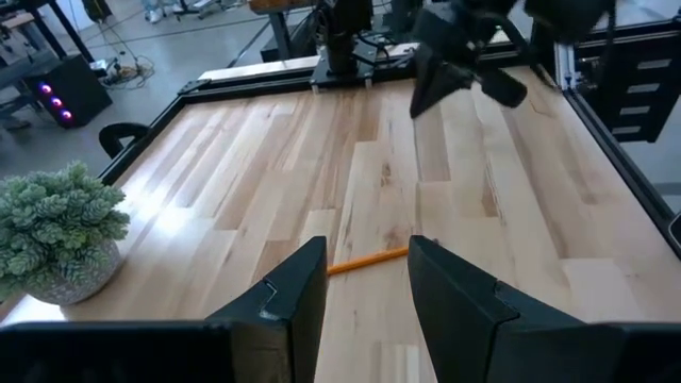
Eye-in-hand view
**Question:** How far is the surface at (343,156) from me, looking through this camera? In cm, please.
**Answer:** It's about 51.3 cm away.

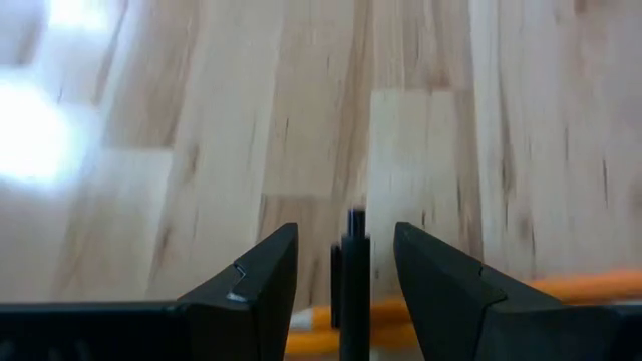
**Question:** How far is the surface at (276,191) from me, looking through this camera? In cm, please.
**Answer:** It's about 13.7 cm away.

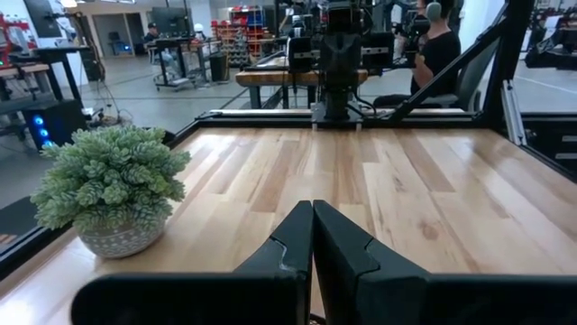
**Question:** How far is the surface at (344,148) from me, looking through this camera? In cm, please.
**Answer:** It's about 61.5 cm away.

